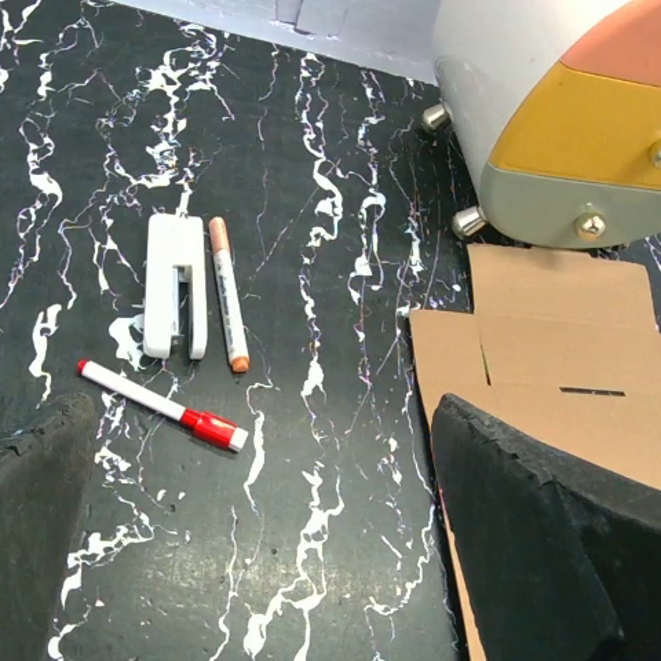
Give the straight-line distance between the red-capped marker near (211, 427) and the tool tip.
About 8.5 in.

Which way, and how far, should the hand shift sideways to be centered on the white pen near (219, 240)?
Left by 1.4 in.

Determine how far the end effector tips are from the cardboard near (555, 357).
About 15.2 in.

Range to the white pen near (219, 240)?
About 17.0 in.

